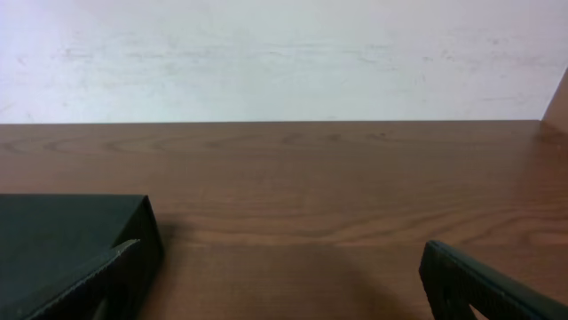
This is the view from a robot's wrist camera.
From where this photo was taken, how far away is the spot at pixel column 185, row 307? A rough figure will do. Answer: 10 in
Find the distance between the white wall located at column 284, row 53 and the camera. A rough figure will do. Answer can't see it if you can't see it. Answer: 21 in
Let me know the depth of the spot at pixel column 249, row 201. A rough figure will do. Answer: 15 in
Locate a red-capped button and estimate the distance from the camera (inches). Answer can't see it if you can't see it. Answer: can't see it
